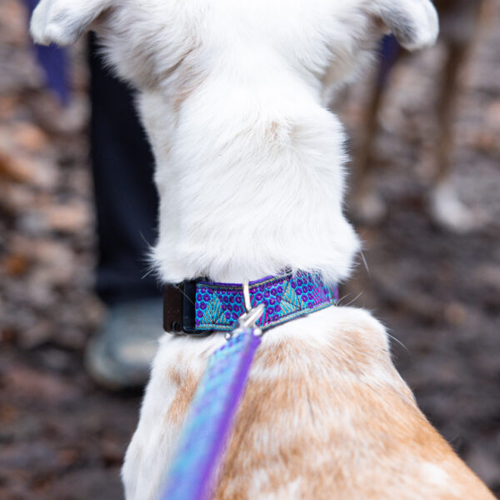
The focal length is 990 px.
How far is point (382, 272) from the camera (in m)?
1.38
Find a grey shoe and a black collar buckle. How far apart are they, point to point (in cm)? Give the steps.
Grey shoe: at (125, 344), depth ≈ 108.6 cm
Black collar buckle: at (181, 309), depth ≈ 67.1 cm
Gap across the image ≈ 11.0 cm
Depth gap = 108.6 − 67.1 = 41.5 cm
Straight-line distance = √(gap across the image² + depth gap²) = √(11.0² + 41.5²) = 42.9 cm
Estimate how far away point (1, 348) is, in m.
1.10
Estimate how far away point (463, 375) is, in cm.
113.2
